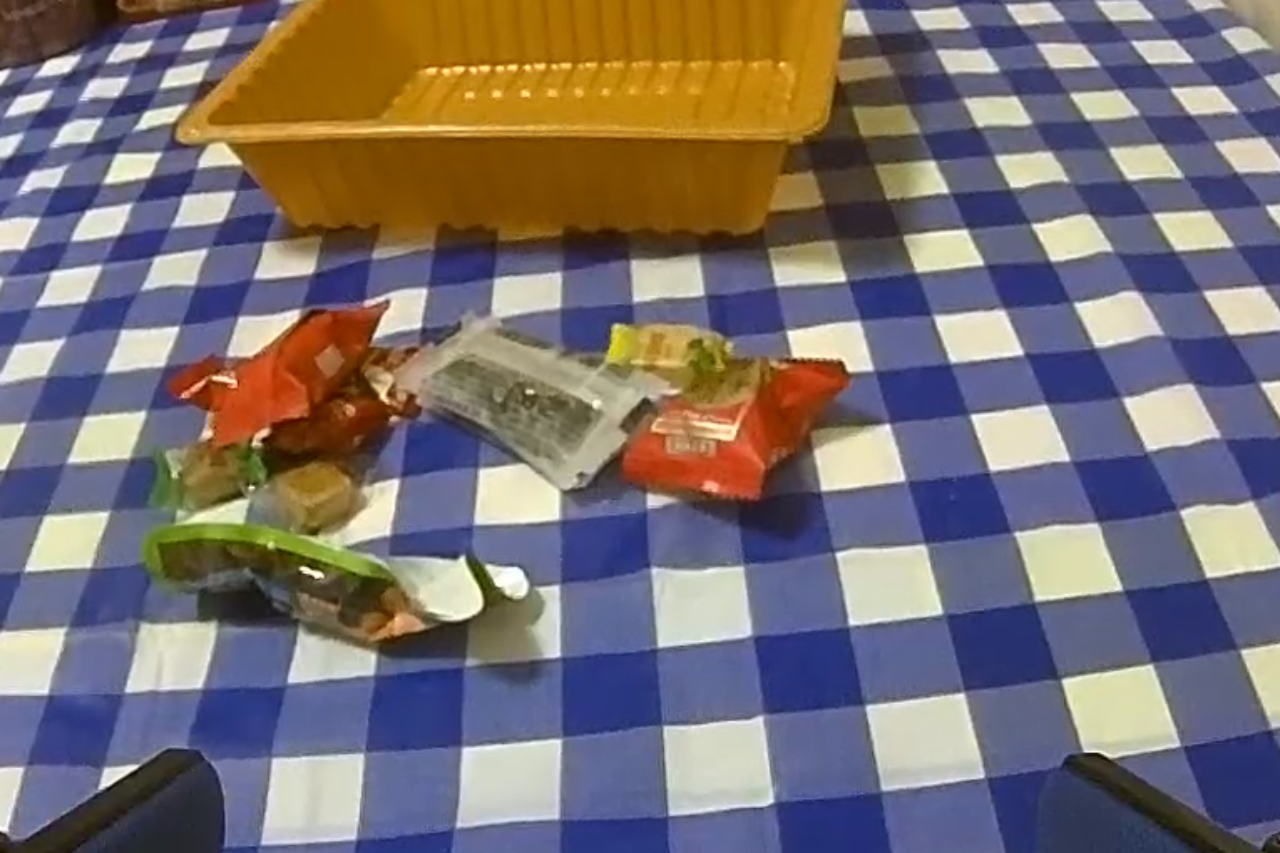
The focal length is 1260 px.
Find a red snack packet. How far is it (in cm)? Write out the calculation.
Position in the image: (715, 442)
Endpoints: (696, 391), (783, 457)
Span in pixels = √((783 − 696)² + (457 − 391)²) = 109 px
Physical span ≈ 3.5 cm
Distance from the camera = focal length × physical span ÷ span in pixels = 1260 × 3.5 ÷ 109 = 40.5 cm
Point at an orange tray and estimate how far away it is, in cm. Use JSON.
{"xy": [603, 87], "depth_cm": 61.8}
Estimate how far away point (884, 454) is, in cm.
40.1
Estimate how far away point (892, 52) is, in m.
0.619
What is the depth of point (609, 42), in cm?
62.8
